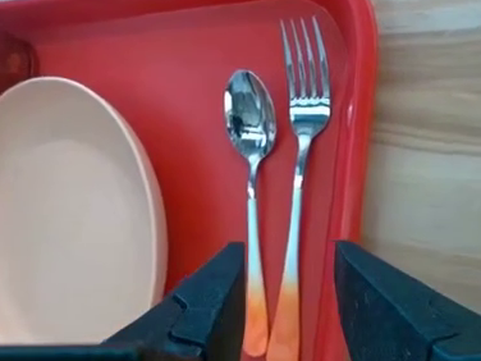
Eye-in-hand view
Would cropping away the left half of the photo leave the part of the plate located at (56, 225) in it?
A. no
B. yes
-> A. no
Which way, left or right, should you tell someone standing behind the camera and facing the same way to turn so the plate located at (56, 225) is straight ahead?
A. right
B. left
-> B. left
